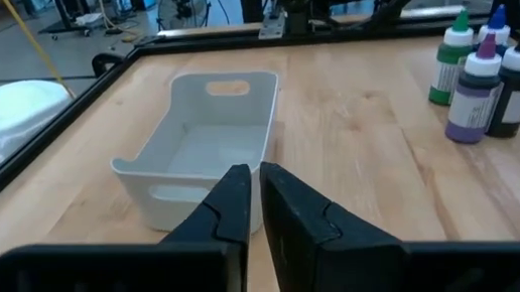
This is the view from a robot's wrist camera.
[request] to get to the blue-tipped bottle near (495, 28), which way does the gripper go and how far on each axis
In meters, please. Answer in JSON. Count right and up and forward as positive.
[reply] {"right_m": 0.294, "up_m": 0.023, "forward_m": 0.276}
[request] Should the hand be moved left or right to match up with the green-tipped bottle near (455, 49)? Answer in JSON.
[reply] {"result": "right"}
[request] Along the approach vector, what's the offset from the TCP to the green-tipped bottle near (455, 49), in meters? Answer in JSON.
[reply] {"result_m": 0.290}
